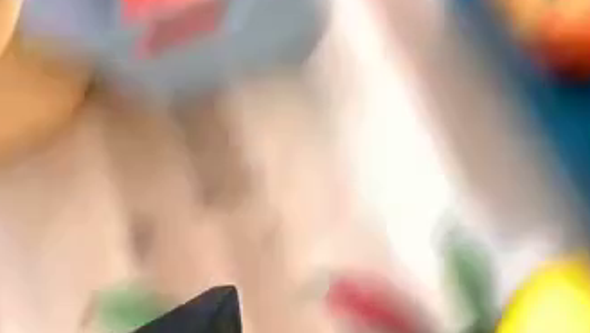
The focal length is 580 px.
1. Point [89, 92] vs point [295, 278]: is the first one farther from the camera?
yep
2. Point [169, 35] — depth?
It's about 29.3 cm away.
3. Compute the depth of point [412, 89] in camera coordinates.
Its depth is about 31.7 cm.
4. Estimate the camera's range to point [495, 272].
Roughly 26.9 cm from the viewpoint.
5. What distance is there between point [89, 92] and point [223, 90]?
My estimate is 8.7 cm.
